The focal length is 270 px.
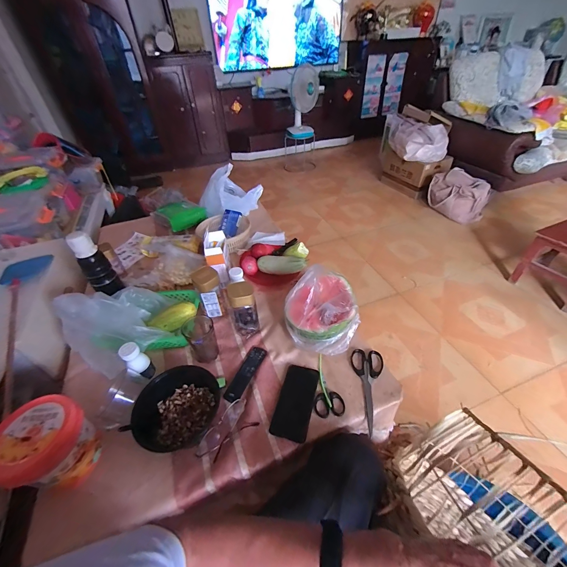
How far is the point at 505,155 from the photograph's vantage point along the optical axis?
1.762 meters

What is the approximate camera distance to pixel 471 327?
124.3 cm

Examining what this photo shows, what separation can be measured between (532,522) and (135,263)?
136.5 cm

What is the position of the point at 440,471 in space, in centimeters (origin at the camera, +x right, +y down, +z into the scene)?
(40.2, 48.1, 70.2)

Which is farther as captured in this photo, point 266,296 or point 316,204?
point 316,204

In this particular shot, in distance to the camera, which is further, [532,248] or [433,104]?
[433,104]

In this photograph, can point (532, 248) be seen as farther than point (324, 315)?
Yes

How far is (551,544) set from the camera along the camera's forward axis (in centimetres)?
62.2

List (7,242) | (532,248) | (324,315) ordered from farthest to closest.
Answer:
(532,248)
(7,242)
(324,315)

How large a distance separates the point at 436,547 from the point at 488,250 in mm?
1824

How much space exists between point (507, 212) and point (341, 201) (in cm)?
116.4

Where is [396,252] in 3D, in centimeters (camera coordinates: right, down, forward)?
(67.7, -18.7, 164.7)

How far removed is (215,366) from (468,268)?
4.989ft

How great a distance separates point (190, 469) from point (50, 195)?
1.198m

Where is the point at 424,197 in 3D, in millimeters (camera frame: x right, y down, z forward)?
(1058, -649, 2062)

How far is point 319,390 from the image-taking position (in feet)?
2.040

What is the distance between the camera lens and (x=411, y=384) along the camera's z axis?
1.076 metres

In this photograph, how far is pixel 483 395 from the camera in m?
1.018

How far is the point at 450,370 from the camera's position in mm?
1088

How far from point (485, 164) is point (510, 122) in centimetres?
26.4

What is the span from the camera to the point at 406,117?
6.593 feet

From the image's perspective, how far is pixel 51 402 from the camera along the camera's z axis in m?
0.504

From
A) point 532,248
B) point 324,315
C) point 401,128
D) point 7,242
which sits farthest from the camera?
point 401,128
